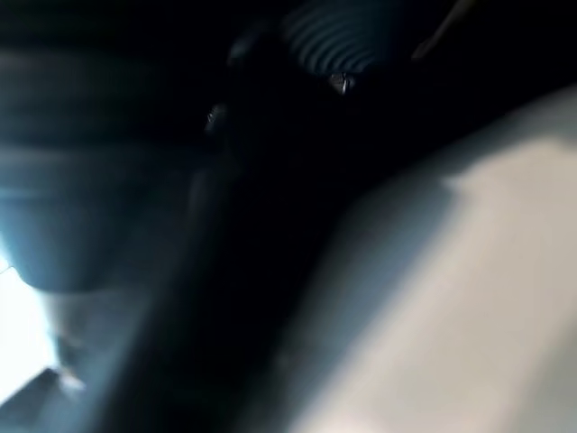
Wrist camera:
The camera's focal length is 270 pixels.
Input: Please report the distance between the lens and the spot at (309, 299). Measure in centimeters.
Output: 9.5
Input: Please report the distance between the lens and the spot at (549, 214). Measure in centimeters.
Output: 9.9
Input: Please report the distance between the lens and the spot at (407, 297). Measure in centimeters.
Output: 10.8
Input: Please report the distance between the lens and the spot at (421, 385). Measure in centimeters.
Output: 9.5
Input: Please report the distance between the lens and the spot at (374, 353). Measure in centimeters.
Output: 10.2
